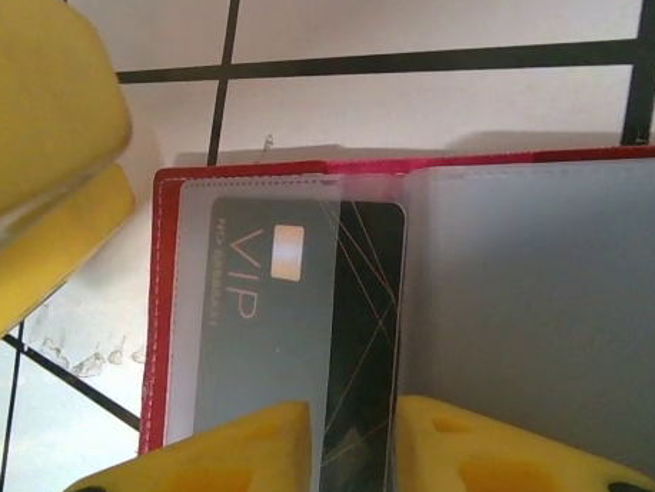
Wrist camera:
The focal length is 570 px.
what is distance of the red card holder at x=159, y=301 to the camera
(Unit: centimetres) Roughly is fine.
15 centimetres
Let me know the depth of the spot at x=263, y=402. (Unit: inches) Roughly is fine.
5 inches
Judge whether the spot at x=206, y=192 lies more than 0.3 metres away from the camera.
no
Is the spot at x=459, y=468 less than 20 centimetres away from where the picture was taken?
yes
